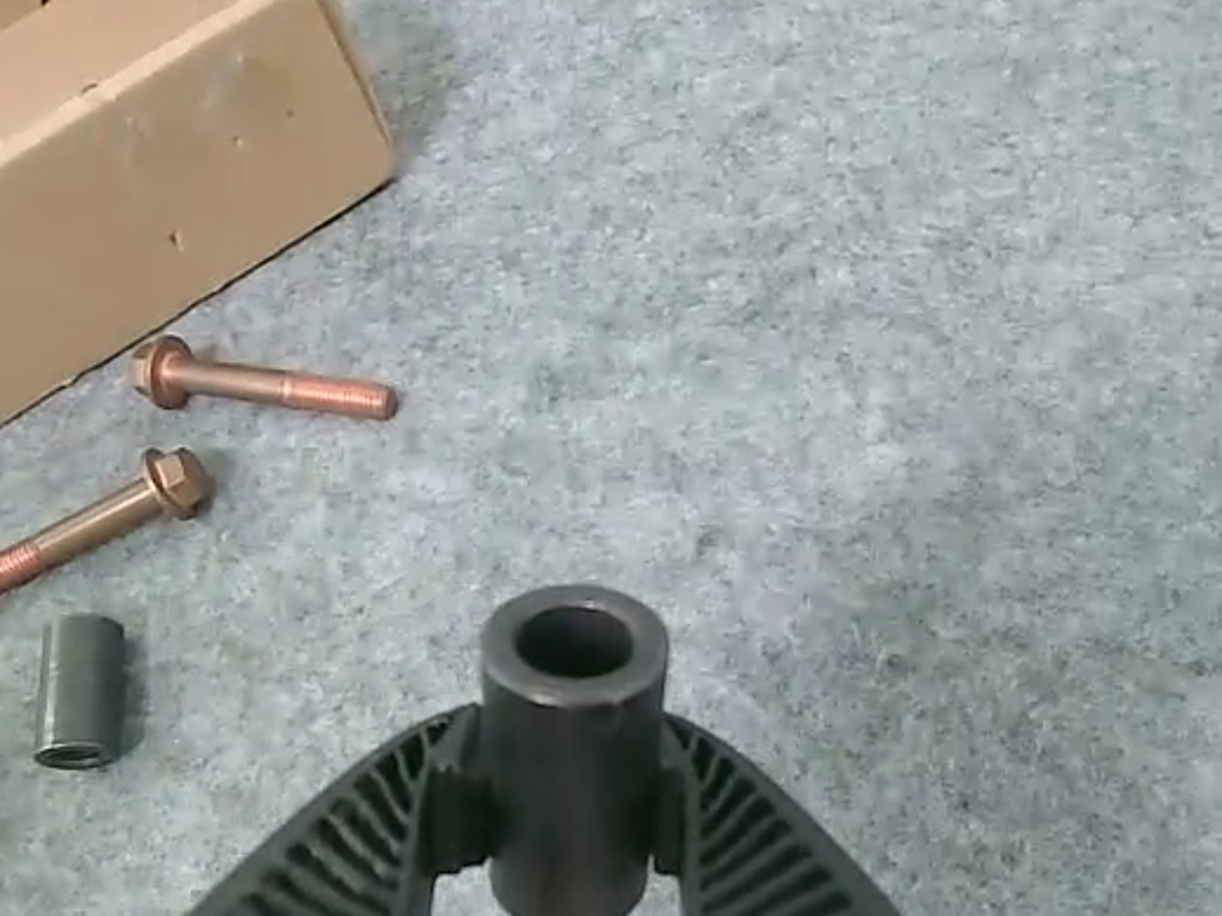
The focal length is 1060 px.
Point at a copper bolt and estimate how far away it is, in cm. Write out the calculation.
Pixel: (168, 373)
Endpoints: (133, 363), (383, 421)
Apparent size = √((383 - 133)² + (421 - 363)²) = 257 px
Real size ≈ 7.1 cm
Depth = focal length · real size / apparent size = 1060 · 7.1 / 257 = 29.3 cm
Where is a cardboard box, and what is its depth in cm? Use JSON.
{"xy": [64, 184], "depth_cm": 27.2}
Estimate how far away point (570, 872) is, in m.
0.12
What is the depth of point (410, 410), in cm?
29.0
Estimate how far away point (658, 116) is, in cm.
32.2
